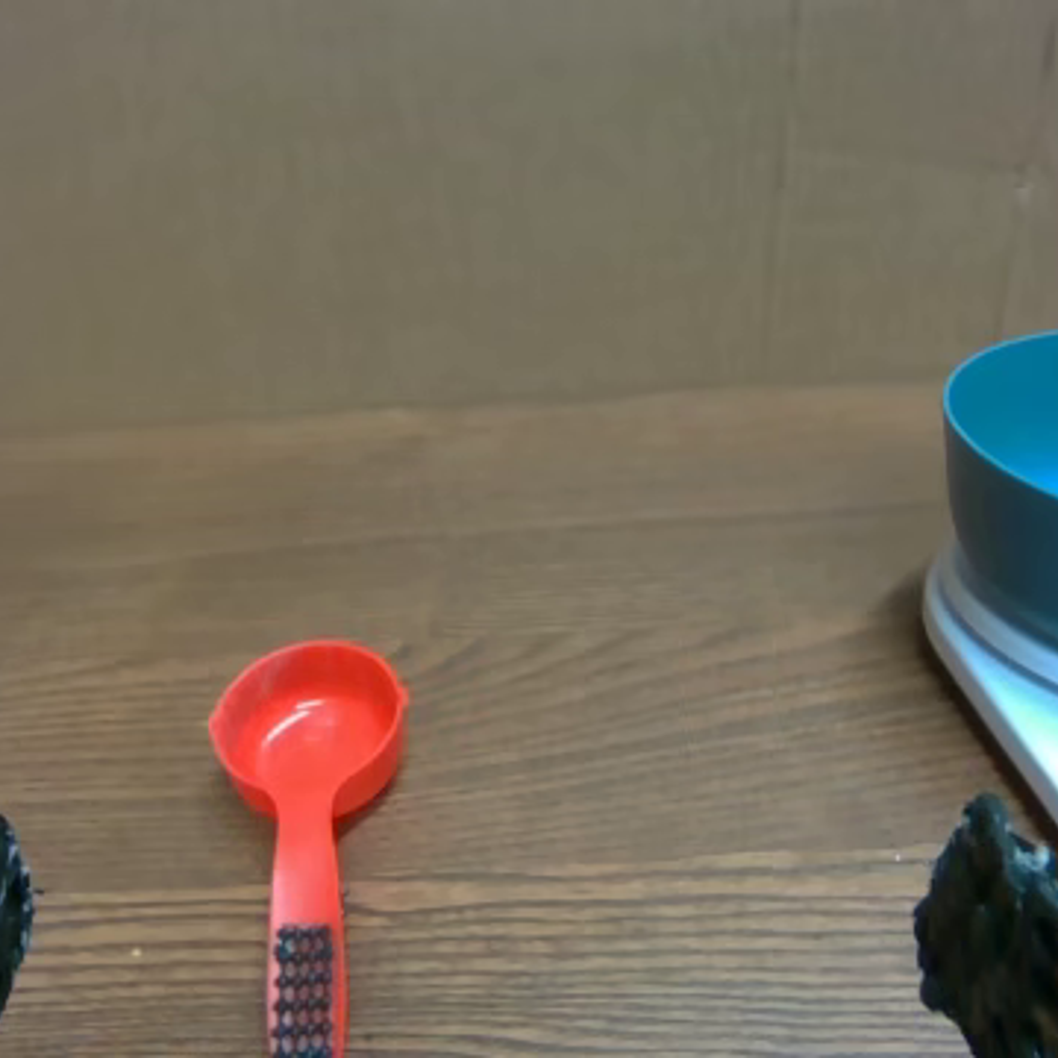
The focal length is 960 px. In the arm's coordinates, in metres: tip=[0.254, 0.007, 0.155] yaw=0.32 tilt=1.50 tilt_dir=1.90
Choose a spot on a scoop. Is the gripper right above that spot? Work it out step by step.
Scoop: pixel (310, 709)
Where the gripper would land: below the image
Error right in the image ≈ -0.074 m
Error up in the image ≈ 0.197 m
Image right, in the arm's axes = (cos(yaw), sin(yaw)) = (cos(0.32), sin(0.32)) = (0.949, 0.315)
Image up, in the arm's axes = (-sin(yaw), cos(yaw)) = (-0.315, 0.949)
Move = error right * image right + error up * image up = -0.074 * (0.949, 0.315) + 0.197 * (-0.315, 0.949) = (-0.132, 0.164) m
Target = tip + move = (0.254, 0.007) + (-0.132, 0.164) = (0.122, 0.171) m
Distance to move = sqrt((-0.132)^2 + 0.164^2) = 0.211 m
Lined up (within 0.02 m)? 0.211 >= 0.02, so no
